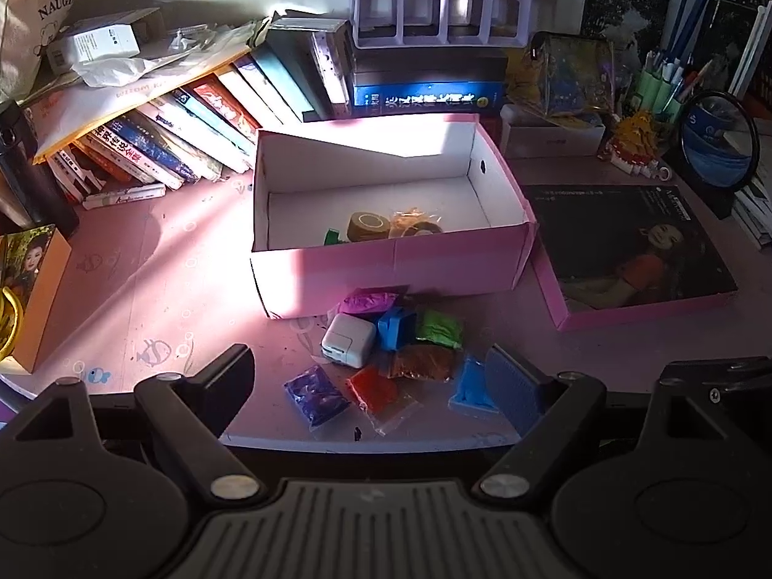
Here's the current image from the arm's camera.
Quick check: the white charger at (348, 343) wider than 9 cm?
no

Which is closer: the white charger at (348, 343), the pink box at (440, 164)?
white charger

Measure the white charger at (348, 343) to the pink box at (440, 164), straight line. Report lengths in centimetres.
29.8

